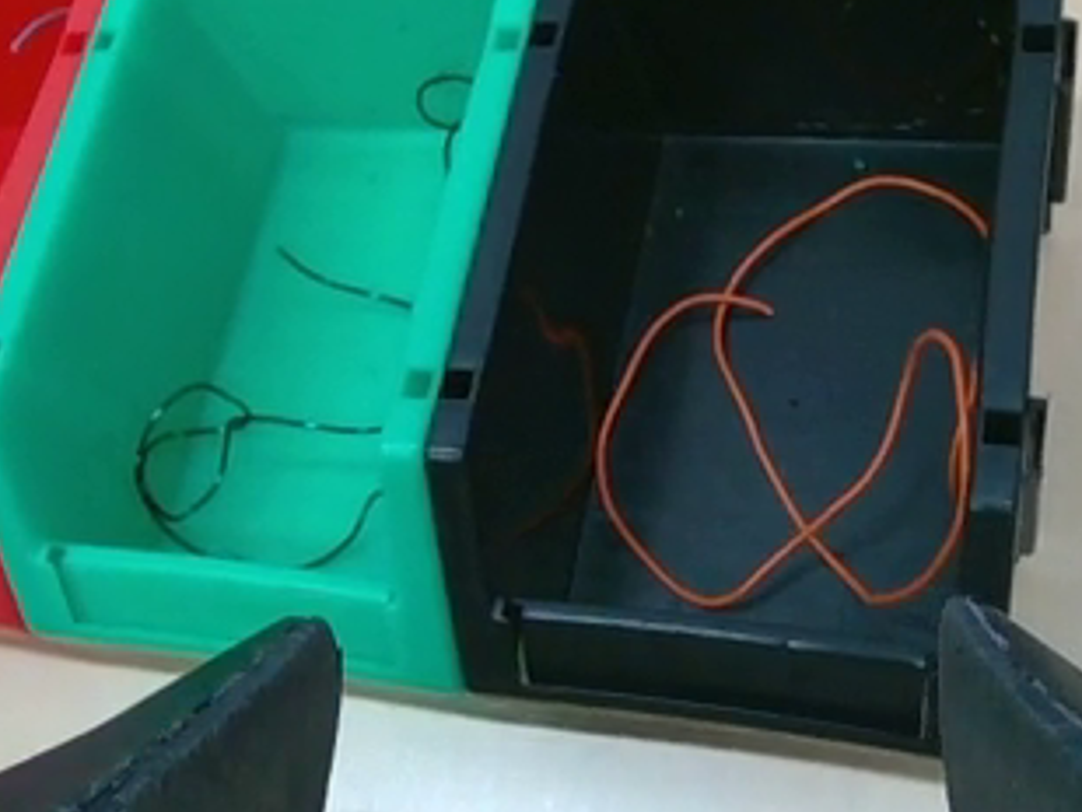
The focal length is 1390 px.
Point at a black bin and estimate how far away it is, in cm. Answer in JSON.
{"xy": [726, 78], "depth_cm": 36.5}
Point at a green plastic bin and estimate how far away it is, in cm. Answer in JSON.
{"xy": [204, 376], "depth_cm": 39.4}
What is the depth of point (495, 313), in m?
0.30
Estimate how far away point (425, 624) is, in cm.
31.3
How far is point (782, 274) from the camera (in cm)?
37.2
